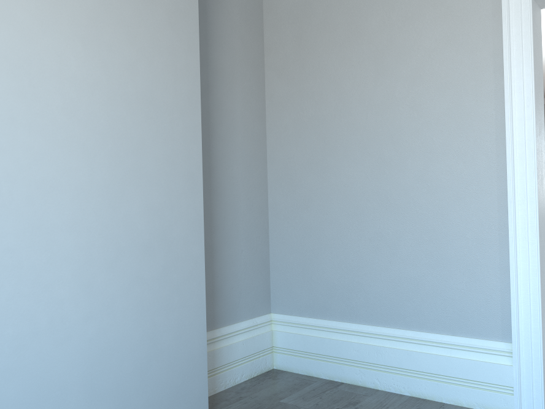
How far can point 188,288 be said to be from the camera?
2671mm

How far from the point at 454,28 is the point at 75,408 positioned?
2.58m

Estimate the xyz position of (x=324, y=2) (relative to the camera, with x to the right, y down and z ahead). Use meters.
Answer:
(0.32, -1.26, 3.38)

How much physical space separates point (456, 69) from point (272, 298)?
1831 millimetres

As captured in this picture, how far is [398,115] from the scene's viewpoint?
3.10 metres

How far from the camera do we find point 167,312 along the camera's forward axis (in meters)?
2.56

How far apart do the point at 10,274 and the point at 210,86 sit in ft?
5.56

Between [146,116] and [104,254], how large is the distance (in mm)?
657

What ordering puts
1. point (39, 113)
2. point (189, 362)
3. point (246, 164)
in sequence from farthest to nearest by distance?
1. point (246, 164)
2. point (189, 362)
3. point (39, 113)

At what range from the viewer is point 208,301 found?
3.19 metres

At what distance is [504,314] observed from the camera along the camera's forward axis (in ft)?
9.12

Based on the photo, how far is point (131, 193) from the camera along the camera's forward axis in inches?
94.6

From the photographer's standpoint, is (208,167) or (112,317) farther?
(208,167)

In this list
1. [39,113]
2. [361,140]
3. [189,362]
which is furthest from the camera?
[361,140]

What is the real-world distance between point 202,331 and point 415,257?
48.9 inches

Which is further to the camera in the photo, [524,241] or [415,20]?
[415,20]

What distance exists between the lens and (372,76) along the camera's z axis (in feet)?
10.5

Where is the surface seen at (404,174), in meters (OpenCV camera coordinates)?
(0.75, -0.17, 3.09)

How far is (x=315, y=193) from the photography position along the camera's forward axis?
11.3 ft

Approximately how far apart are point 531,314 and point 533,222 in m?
0.46

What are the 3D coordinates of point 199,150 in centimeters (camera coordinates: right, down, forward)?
(-37, -28, 275)

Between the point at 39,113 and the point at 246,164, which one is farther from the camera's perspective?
the point at 246,164

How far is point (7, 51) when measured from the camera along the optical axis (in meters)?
1.97
